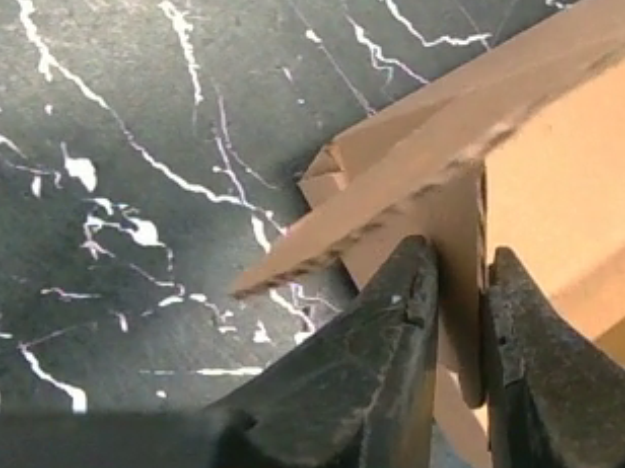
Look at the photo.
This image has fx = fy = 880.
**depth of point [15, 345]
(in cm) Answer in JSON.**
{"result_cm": 23.8}

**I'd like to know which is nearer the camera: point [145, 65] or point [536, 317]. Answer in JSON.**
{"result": "point [536, 317]"}

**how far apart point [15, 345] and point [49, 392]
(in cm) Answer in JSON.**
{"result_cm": 1.5}

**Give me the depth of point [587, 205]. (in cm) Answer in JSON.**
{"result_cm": 26.2}

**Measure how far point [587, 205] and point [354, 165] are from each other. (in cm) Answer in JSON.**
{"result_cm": 7.8}

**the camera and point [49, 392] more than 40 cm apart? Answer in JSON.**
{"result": false}

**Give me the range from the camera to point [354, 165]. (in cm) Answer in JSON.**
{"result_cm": 23.5}

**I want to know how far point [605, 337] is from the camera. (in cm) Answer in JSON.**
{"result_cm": 26.4}

